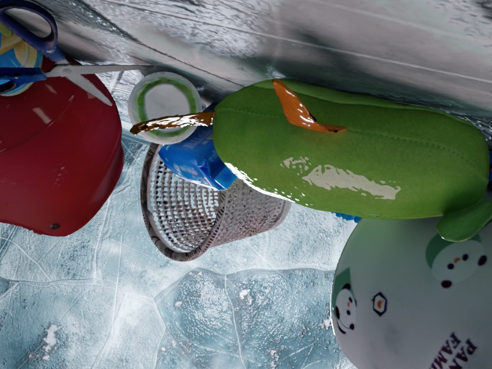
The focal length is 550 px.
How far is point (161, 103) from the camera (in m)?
0.559
